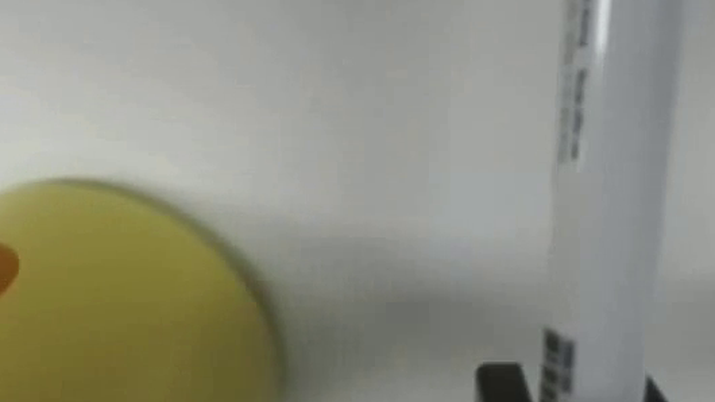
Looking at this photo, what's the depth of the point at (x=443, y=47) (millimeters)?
184

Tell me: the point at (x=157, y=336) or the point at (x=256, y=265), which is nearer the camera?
point at (x=157, y=336)

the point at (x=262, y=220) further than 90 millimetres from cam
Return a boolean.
True

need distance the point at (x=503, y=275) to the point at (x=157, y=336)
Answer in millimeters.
73

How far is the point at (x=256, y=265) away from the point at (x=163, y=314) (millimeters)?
36

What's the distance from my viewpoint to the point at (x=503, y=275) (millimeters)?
207

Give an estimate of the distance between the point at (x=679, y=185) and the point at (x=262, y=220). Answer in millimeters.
84

